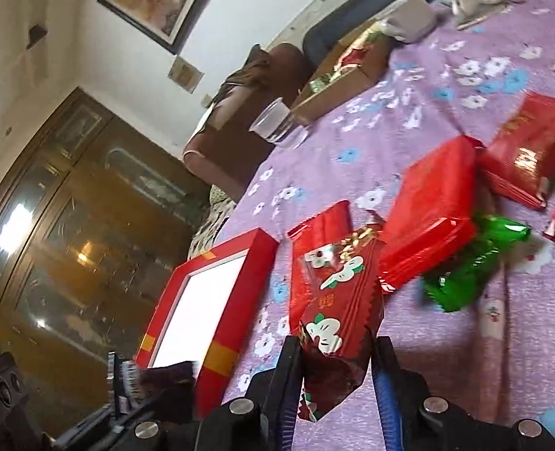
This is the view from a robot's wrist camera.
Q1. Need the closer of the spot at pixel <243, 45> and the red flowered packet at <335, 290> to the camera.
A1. the red flowered packet at <335, 290>

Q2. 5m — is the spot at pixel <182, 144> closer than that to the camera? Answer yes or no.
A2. yes

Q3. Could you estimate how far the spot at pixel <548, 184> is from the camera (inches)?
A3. roughly 4.5in

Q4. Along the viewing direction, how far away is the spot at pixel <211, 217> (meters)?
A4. roughly 2.900m

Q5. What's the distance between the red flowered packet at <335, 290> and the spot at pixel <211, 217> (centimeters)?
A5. roughly 285.4cm

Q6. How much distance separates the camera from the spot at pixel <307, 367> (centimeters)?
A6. roughly 10.5cm

